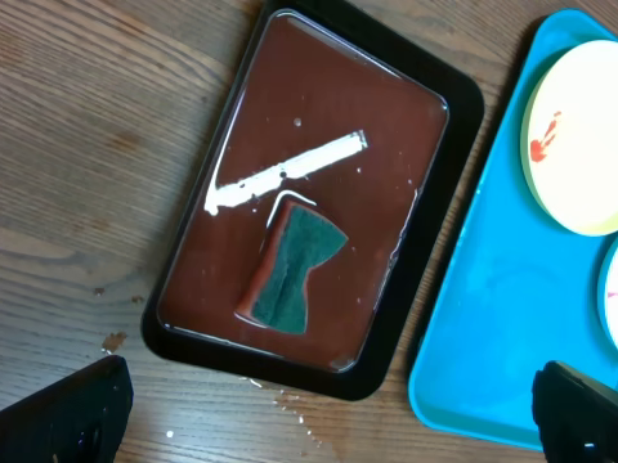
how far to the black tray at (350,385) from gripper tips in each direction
right by 0.6 in; down by 7.7 in; forward by 7.3 in
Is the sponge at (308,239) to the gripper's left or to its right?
left
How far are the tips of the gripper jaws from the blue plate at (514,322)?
14.9 in
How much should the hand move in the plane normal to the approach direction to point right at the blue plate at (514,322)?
right by 7.2 in; down by 7.7 in
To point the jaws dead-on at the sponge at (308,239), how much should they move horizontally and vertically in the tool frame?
left by 0.8 in; down by 3.0 in
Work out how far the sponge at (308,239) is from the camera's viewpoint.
12.9 in
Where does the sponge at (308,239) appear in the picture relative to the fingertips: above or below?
above
